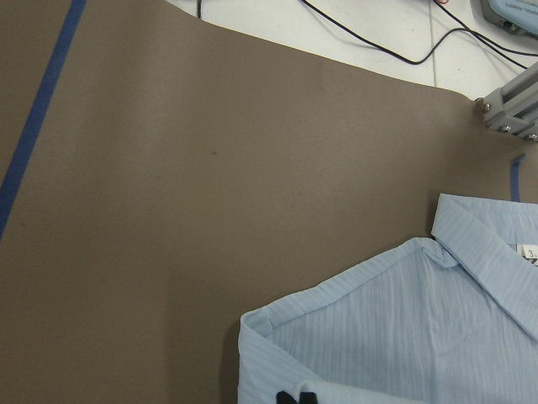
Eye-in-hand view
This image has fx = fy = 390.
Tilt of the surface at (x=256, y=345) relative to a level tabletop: 31°
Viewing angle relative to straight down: 26°
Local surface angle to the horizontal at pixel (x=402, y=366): 1°
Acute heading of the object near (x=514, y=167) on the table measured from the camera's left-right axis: 72°
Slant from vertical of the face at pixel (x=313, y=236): 90°
